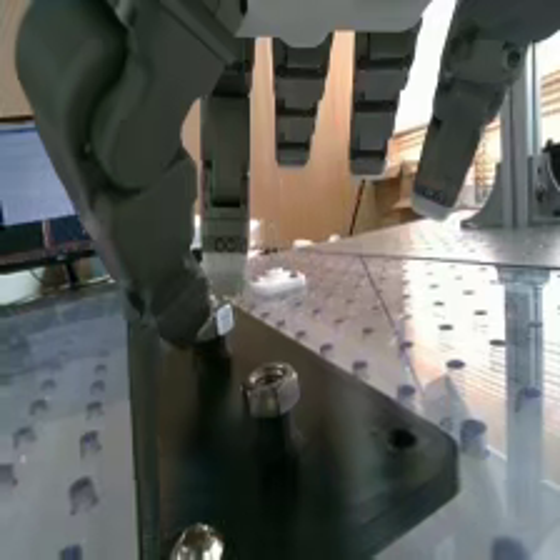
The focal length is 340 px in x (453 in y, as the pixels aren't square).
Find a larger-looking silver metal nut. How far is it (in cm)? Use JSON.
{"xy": [273, 388], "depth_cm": 8.1}
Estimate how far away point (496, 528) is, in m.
0.07
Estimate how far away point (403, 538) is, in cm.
6.7
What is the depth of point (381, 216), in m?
3.42
